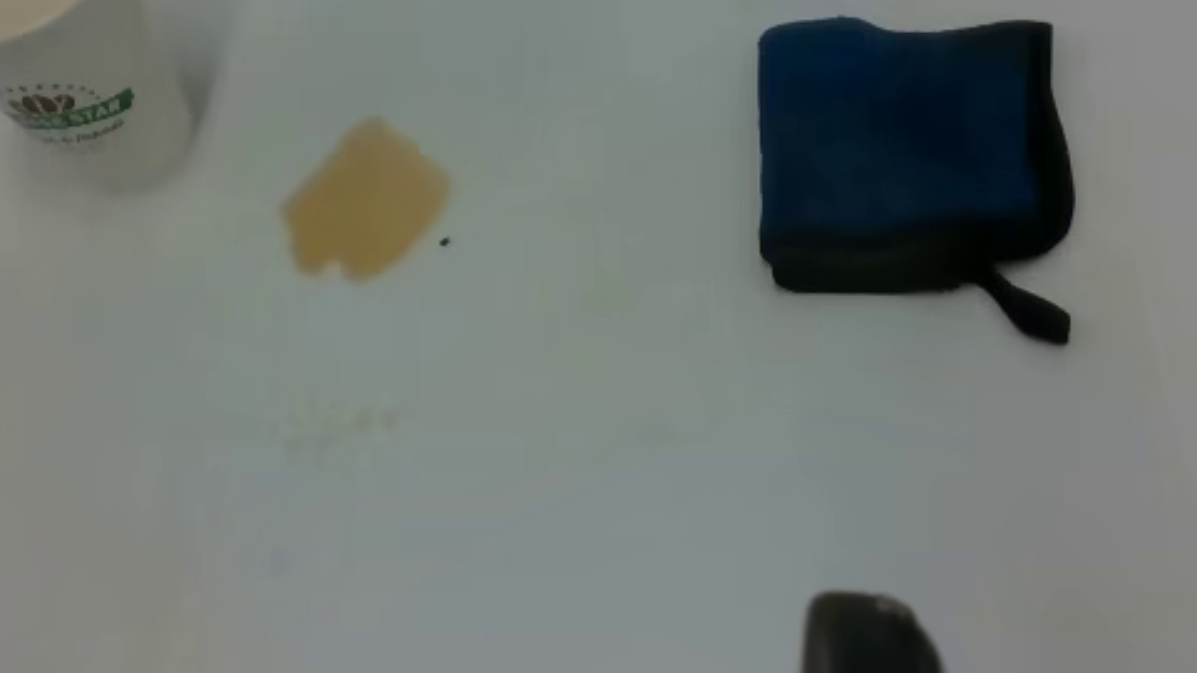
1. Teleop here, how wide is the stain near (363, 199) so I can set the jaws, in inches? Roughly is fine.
3 in
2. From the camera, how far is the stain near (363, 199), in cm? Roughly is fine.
61 cm
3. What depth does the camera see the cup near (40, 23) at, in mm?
524 mm
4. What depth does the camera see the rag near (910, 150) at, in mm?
561 mm
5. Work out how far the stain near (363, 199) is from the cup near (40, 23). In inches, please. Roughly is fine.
6 in
